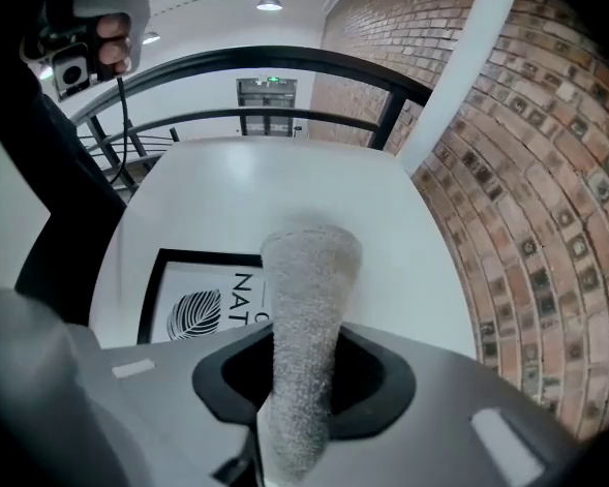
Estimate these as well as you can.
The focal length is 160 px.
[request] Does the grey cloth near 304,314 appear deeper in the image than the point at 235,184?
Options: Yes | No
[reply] No
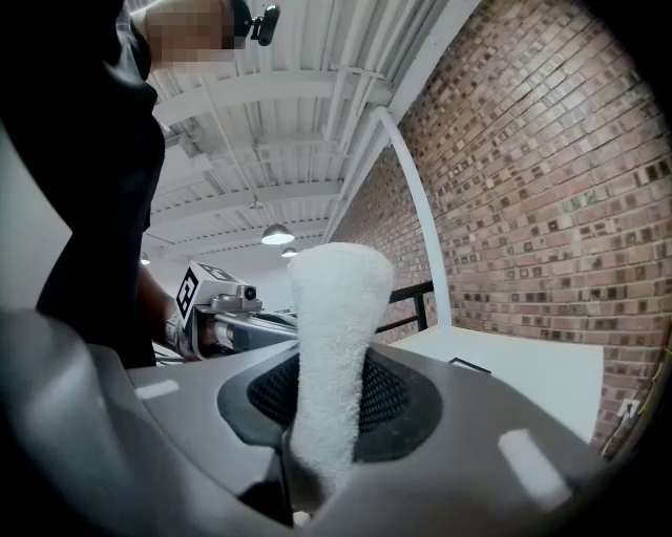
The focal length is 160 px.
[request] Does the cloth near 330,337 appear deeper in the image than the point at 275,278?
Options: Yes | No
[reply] No
